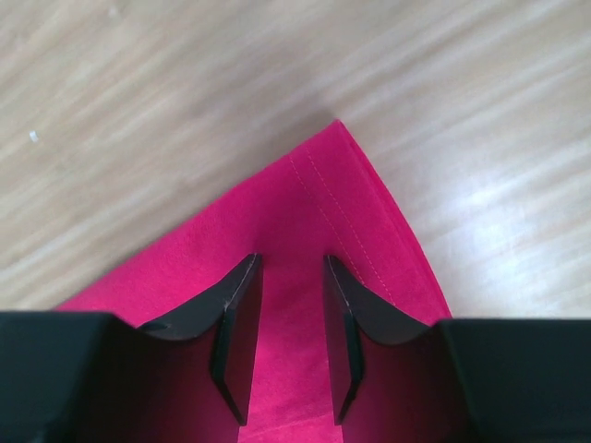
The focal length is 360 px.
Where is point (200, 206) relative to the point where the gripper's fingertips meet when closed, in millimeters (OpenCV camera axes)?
(-40, -24, 10)

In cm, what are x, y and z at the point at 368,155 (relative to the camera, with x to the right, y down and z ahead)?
(2.8, -2.6, 14.2)

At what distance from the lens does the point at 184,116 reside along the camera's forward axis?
0.153m

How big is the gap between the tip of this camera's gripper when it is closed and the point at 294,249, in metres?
0.007

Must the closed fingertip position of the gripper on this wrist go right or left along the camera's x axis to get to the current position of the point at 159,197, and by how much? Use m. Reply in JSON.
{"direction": "left", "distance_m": 0.059}

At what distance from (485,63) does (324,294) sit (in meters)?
0.102

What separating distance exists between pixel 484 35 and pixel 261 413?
18.2 cm

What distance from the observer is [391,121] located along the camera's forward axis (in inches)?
5.43

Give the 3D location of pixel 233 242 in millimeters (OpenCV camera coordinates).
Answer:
(-27, 9, 154)

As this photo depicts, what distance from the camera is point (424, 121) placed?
13.6 cm

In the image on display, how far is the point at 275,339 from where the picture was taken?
0.527 feet

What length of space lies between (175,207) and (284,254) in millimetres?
54

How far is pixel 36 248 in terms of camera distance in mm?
180

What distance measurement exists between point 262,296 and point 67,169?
0.109 metres

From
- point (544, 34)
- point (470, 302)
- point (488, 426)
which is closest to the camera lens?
point (488, 426)

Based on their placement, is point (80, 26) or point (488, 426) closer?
point (488, 426)

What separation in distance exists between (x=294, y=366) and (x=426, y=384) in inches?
5.15

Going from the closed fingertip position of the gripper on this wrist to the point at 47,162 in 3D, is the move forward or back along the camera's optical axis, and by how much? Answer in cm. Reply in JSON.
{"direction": "forward", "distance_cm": 2.0}

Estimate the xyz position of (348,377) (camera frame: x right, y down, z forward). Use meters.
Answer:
(0.011, 0.032, 0.074)

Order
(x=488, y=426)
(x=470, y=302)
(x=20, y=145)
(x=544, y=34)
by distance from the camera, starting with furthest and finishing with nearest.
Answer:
1. (x=20, y=145)
2. (x=470, y=302)
3. (x=544, y=34)
4. (x=488, y=426)

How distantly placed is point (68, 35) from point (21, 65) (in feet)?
0.093

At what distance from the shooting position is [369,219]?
144 millimetres

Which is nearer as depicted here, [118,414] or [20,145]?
[118,414]

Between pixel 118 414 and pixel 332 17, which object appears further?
pixel 332 17

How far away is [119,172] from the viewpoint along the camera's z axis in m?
0.163

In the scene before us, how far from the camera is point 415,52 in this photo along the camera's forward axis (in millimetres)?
132

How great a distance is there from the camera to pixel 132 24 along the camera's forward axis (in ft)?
0.488
